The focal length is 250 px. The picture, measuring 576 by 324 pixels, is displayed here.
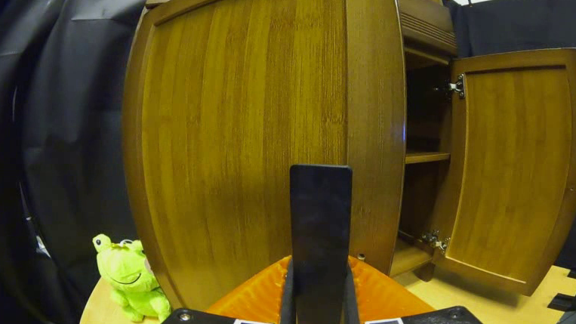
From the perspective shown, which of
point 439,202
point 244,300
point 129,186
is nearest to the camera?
point 244,300

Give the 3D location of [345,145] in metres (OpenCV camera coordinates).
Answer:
(0.034, -0.011, 0.142)

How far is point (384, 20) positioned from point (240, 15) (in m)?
0.11

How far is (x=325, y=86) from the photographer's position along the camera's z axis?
0.475 ft

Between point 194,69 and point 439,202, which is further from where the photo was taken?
point 439,202

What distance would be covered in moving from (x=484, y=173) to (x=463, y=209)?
0.10 meters

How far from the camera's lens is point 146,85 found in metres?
0.20

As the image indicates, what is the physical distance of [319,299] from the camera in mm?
107

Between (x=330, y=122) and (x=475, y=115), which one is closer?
(x=330, y=122)

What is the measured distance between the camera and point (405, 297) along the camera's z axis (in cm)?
8.0

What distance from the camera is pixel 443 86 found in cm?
38.6

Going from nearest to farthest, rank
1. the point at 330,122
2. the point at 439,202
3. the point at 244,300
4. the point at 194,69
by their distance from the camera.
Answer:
the point at 244,300
the point at 330,122
the point at 194,69
the point at 439,202

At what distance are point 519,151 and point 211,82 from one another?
44.4 cm

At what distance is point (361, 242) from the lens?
0.14m

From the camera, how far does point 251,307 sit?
3.34 inches

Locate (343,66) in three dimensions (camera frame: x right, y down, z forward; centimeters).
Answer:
(3.4, -6.9, 14.0)

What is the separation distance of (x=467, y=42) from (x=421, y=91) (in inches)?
36.11

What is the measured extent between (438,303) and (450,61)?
59.2cm

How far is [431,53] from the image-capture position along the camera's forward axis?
1.116 feet

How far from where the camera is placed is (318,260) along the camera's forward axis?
10.7 centimetres

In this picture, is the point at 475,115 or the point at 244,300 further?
the point at 475,115

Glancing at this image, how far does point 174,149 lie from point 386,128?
0.564ft

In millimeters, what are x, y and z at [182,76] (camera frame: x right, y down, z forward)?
(-94, -81, 183)
